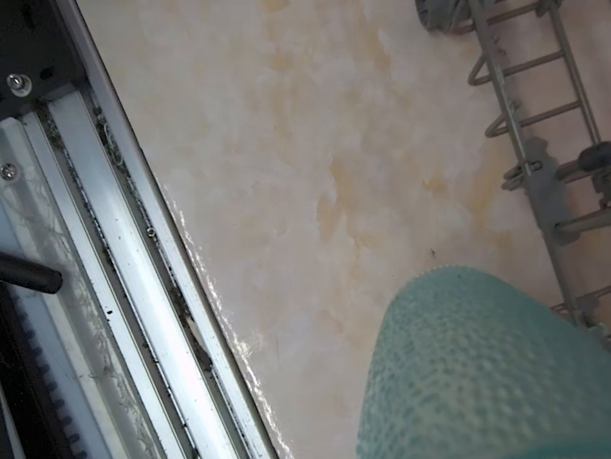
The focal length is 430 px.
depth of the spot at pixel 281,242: 0.28 m.
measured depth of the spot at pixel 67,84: 0.29 m.
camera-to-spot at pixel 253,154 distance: 0.29 m.
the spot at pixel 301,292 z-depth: 0.27 m.
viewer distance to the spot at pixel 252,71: 0.29 m.
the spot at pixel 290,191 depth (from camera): 0.28 m.
